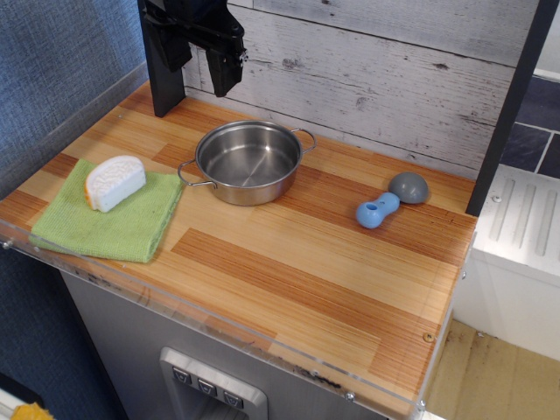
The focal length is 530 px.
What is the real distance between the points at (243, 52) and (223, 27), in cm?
2.3
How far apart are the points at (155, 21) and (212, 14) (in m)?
0.053
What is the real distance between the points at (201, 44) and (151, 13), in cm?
5.1
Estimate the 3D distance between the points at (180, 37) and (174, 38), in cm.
2.3
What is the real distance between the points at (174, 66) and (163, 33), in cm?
3.8
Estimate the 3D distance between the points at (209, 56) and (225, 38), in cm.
2.2
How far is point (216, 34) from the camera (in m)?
0.389
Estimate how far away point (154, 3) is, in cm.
41.1
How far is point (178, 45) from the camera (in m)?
0.452
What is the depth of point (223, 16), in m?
0.398
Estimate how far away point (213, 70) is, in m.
0.416
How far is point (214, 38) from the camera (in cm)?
41.2
